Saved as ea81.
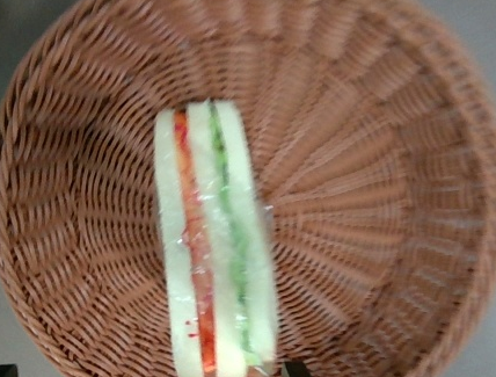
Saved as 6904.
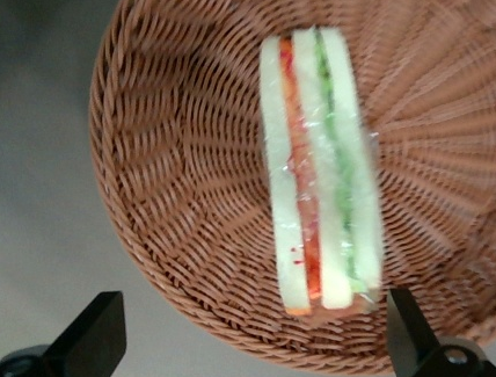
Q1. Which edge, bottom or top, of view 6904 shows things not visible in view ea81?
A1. Bottom.

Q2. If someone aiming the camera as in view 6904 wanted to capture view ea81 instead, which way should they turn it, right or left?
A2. Right.

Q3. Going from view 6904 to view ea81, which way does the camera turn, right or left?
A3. Right.

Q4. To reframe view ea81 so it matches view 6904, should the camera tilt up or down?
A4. Down.

